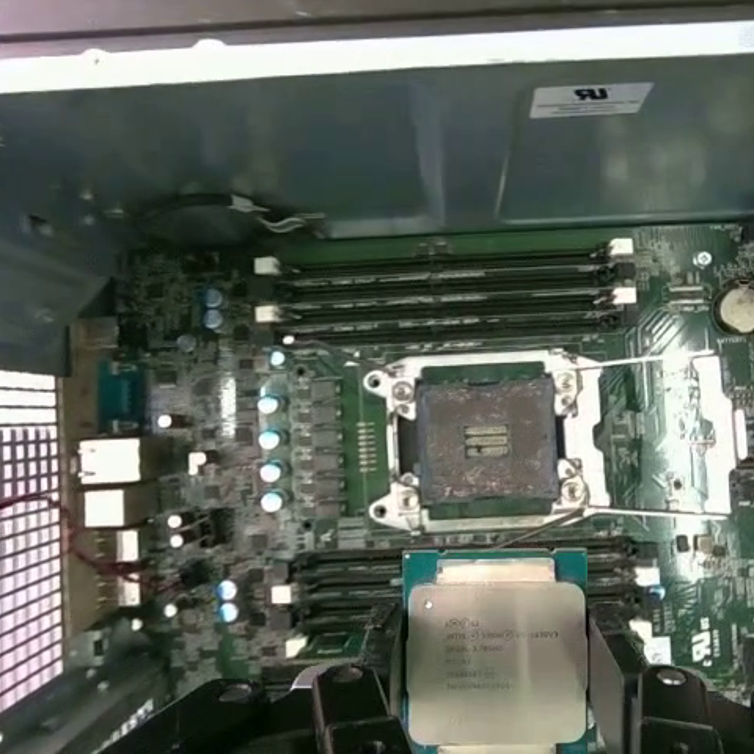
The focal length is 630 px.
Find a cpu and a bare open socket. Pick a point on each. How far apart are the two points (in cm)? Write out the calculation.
Cpu: pixel (497, 651), depth: about 14.9 cm
Bare open socket: pixel (486, 442), depth: about 26.7 cm
Difference in the image plane: about 3.9 cm
Depth difference = 26.7 - 14.9 = 11.8 cm
Distance = sqrt(difference in the image plane^2 + depth difference^2) = sqrt(3.9^2 + 11.8^2) = 12.4 cm
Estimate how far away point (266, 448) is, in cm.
26.2
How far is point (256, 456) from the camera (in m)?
0.270
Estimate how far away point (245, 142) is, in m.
0.180
